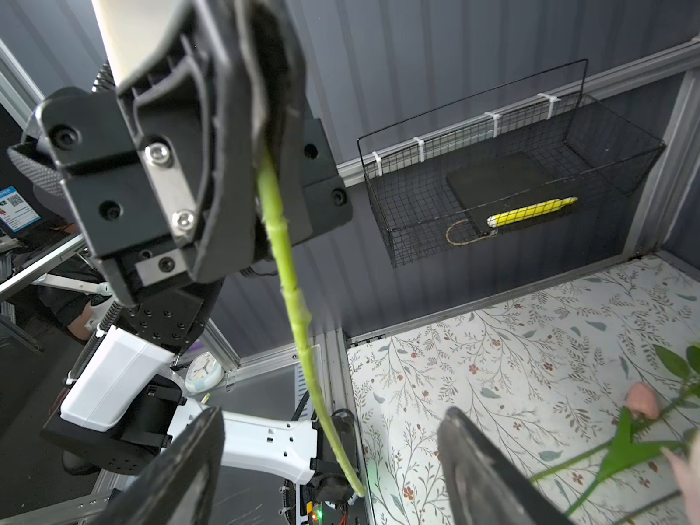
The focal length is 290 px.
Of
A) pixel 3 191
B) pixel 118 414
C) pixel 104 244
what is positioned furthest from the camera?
pixel 3 191

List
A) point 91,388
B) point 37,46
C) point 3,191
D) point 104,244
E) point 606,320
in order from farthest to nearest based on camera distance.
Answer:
point 606,320
point 3,191
point 37,46
point 91,388
point 104,244

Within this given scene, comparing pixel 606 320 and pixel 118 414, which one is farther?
pixel 606 320

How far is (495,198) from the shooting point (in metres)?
0.491

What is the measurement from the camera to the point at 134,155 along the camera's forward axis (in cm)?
9.7

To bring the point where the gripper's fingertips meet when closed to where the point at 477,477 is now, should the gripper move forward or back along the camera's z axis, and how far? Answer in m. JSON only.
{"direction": "back", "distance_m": 0.019}

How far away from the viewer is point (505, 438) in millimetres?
501

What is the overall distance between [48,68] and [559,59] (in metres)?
0.752

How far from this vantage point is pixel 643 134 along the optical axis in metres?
0.577

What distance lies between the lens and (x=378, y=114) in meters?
0.486

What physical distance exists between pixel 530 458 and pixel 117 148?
608 millimetres

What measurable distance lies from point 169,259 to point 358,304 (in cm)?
62.5

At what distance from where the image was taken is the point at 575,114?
519 millimetres

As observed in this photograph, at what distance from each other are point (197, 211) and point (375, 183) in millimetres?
475

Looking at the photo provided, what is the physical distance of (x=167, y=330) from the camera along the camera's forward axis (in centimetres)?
22.3

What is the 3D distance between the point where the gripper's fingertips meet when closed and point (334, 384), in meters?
0.584

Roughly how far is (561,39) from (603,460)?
590 mm

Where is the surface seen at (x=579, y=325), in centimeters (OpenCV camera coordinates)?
(44.4, 11.4, 60.5)

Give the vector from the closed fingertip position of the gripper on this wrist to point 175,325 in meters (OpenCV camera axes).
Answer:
(-0.128, -0.003, 0.125)

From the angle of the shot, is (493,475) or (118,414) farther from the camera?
(118,414)

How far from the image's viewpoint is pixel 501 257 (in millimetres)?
701

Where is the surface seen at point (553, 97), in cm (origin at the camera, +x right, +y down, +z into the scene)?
(32.1, -24.6, 48.3)

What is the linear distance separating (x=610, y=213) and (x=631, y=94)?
0.241m

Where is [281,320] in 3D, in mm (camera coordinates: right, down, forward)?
(-171, 132, 712)

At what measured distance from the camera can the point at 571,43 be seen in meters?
0.474

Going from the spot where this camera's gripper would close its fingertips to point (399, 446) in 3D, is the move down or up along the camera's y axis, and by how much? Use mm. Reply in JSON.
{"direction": "down", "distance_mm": 253}

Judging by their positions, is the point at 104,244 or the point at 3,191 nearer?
the point at 104,244
